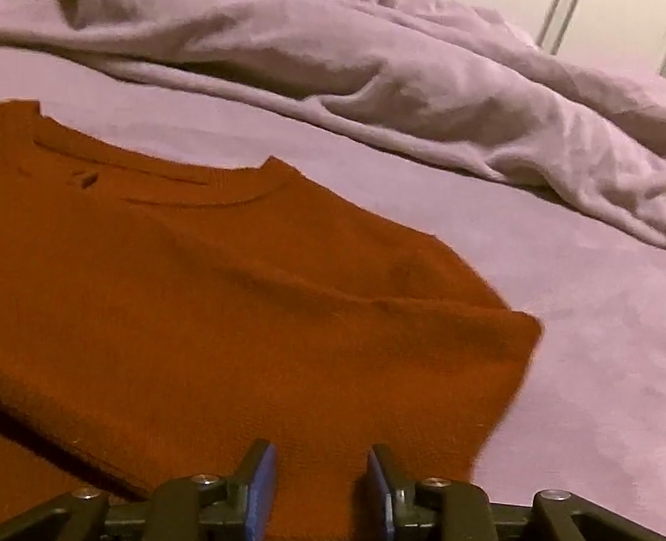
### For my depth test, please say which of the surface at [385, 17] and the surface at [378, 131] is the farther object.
the surface at [385, 17]

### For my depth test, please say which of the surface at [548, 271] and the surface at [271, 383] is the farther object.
the surface at [548, 271]

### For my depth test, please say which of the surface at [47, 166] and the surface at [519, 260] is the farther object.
the surface at [519, 260]

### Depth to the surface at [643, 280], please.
40.4 centimetres

